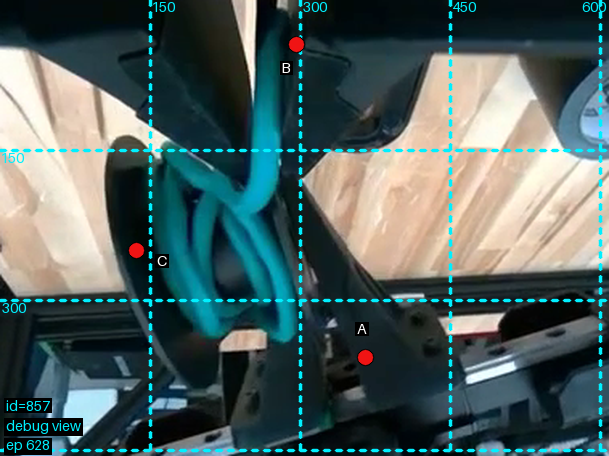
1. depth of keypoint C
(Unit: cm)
12.9
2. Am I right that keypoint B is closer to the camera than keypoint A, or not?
yes
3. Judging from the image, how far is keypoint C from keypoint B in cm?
8.1
